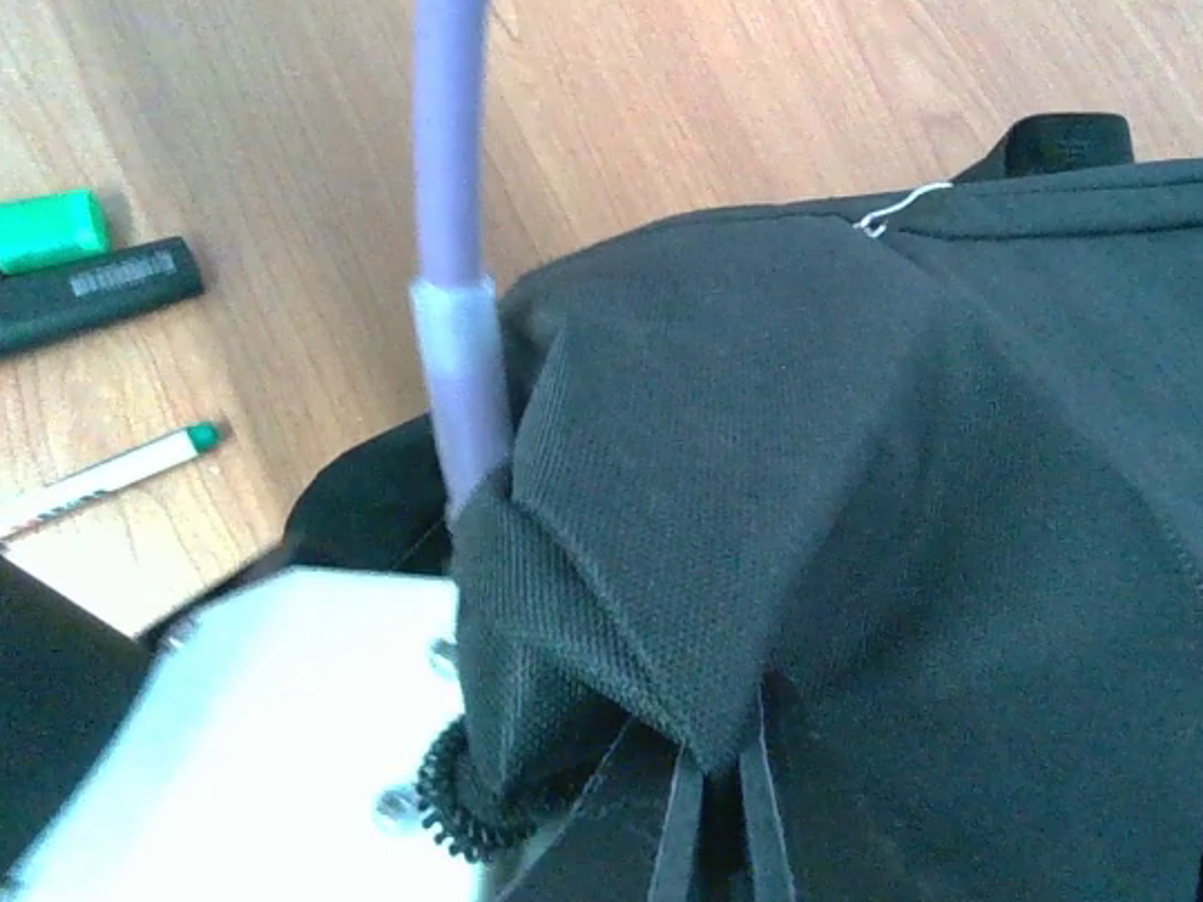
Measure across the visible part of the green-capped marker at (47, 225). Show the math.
True size ≈ 2.5 cm
Edge pixels: (43, 196), (54, 264)
Size in the image = √((54 − 43)² + (264 − 196)²) = 69 px
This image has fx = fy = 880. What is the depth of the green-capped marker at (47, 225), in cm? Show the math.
Depth = focal length × true size / size in the image = 880 × 2.5 / 69 = 31.9 cm
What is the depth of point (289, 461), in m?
0.315
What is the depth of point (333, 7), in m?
0.368
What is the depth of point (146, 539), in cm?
29.8
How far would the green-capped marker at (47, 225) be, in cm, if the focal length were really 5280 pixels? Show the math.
Depth = focal length × true size / size in the image = 5280 × 2.5 / 69 = 191.3 cm
